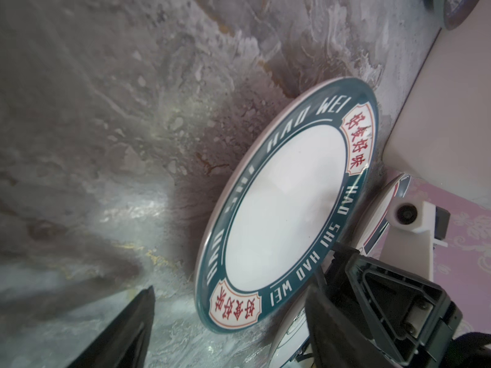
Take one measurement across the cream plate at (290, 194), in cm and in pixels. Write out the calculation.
True size: about 16.2 cm
Edges: (213, 330), (357, 79)
Size in pixels = sqrt((357 - 213)^2 + (330 - 79)^2) = 289 px
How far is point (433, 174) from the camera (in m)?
0.224
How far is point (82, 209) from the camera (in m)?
0.072
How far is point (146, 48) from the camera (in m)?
0.064
